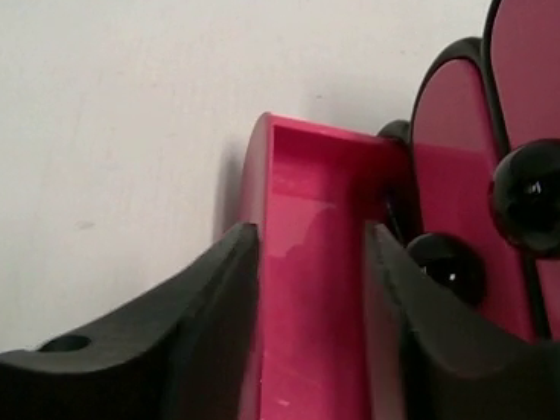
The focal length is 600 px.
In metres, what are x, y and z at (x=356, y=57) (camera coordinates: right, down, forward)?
(0.048, -0.095, 0.362)

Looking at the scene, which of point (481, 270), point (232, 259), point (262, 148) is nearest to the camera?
point (232, 259)

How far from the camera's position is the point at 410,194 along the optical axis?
0.263 meters

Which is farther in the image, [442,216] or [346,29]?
[346,29]

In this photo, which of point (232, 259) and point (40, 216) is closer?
point (232, 259)

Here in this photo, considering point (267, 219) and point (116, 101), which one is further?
point (116, 101)

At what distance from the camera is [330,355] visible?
263 millimetres

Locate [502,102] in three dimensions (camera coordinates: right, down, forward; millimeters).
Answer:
(74, -36, 191)

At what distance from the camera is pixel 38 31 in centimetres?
30.5

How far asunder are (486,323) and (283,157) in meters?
0.202

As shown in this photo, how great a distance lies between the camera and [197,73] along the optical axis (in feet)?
1.053

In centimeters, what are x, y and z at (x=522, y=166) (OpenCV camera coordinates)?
(6.1, -1.1, 14.4)

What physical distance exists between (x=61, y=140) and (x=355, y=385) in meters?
0.172

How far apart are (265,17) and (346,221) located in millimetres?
141

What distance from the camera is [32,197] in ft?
0.875

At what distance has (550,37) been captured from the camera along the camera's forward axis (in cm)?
17.0

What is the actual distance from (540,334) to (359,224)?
0.142 m

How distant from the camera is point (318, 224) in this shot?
0.955 ft

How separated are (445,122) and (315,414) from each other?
5.13 inches

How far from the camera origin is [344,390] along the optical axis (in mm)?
257

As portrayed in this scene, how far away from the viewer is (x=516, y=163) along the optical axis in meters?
0.145

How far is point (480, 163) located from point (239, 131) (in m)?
0.146

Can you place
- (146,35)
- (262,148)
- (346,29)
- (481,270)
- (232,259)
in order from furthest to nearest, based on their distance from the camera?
(346,29), (146,35), (262,148), (481,270), (232,259)
